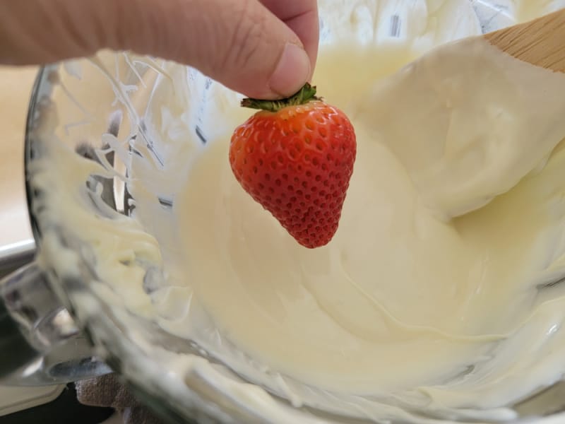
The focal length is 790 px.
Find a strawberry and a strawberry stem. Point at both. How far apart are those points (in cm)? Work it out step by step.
Strawberry: at (296, 162), depth ≈ 22.6 cm
Strawberry stem: at (284, 102), depth ≈ 23.0 cm
Offset in the image plane ≈ 1.8 cm
Depth offset = 23.0 - 22.6 = 0.4 cm
Total distance = √(offset in the image plane² + depth offset²) = √(1.8² + 0.4²) = 1.8 cm
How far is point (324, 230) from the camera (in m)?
0.250
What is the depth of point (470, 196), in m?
0.296
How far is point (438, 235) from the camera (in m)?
0.299
